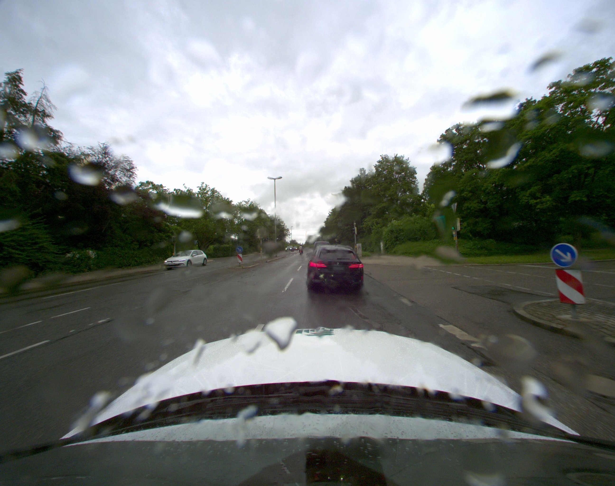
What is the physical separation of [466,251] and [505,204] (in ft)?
25.4

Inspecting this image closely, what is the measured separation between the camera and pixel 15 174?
36.7ft

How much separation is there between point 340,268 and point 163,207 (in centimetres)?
4921

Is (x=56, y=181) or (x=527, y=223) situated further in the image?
(x=527, y=223)

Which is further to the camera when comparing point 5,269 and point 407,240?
point 407,240

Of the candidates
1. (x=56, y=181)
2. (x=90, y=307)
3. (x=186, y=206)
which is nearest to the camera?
(x=90, y=307)

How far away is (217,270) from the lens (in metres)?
14.7

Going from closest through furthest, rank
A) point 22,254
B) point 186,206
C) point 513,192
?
point 22,254 → point 513,192 → point 186,206

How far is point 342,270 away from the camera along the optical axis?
6829mm

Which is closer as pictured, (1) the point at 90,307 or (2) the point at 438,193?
(1) the point at 90,307

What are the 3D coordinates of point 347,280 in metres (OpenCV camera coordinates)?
(1.07, 1.13, 6.79)

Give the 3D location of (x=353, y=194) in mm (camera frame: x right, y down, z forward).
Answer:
(7231, -7986, 39501)

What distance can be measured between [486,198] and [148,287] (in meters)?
25.6

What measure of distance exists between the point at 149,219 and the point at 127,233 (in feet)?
7.59

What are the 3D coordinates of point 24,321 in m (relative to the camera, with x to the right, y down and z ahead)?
(-6.17, 1.70, 4.93)

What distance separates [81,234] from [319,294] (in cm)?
1748

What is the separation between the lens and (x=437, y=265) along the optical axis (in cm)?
1516

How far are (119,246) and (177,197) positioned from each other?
35148 mm

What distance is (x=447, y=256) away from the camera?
2005 centimetres

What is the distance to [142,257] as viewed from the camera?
19.0 metres

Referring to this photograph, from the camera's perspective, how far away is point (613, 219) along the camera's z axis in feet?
92.3

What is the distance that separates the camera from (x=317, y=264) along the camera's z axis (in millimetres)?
6885

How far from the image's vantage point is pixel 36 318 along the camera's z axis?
5135 mm
